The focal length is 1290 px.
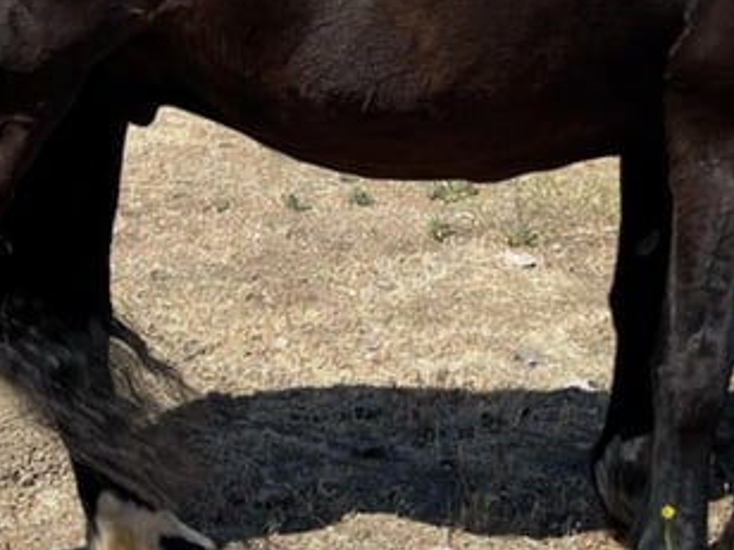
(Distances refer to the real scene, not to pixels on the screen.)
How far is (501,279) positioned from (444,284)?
283 mm

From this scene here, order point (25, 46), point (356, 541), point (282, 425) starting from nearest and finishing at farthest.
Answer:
point (25, 46) < point (356, 541) < point (282, 425)

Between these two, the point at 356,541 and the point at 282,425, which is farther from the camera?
the point at 282,425

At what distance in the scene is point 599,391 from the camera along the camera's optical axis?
5029mm

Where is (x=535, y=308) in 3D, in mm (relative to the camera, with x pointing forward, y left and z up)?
(5839, -761, -149)

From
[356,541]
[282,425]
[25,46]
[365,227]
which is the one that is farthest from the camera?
[365,227]

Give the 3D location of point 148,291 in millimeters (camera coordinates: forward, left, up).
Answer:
(5982, 972, -66)

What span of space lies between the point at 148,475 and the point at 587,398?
1948 millimetres

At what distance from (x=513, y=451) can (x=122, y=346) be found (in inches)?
58.6

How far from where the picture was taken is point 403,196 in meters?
7.50

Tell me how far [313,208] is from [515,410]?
2.67 m

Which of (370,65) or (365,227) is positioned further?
(365,227)

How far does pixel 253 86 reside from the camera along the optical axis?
3028 mm

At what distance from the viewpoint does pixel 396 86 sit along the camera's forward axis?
2.98m

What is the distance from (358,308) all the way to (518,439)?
1.38m

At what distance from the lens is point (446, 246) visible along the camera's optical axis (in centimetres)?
658

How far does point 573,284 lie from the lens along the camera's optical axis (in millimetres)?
6103

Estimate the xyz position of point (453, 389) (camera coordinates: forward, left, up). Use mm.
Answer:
(5065, -341, -438)

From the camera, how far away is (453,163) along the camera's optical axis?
3.25 metres

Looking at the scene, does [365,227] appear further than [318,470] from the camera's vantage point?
Yes

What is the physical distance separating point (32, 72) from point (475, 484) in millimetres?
2135

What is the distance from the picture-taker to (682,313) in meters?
3.19

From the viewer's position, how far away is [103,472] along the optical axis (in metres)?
3.63
